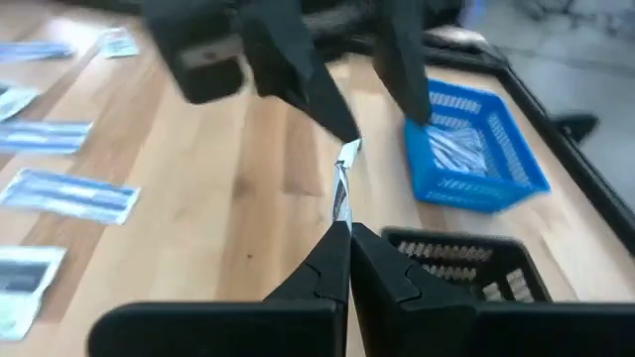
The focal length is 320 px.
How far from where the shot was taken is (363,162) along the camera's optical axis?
34.1cm

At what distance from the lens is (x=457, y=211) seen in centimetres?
32.1

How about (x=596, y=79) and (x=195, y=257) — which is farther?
(x=596, y=79)

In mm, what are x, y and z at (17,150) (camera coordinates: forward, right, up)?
(267, -251, 24)

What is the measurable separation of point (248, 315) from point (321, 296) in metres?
0.027

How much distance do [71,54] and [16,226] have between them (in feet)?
0.759

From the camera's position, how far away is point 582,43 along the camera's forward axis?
12.161ft

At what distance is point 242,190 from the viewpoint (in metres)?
0.286

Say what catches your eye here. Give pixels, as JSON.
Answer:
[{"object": "small packet", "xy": [343, 183]}]

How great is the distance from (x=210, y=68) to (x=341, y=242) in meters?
0.142

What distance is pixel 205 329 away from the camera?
0.035 m

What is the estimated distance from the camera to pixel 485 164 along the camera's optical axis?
0.364 meters

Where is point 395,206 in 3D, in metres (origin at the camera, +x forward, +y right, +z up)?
(0.309, 0.074, -0.027)

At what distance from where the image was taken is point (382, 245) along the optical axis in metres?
0.086

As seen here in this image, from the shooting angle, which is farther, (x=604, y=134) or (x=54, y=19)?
(x=604, y=134)

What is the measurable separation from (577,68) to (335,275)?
4.172m

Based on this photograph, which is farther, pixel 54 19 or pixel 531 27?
pixel 531 27

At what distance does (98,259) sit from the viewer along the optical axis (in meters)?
0.223
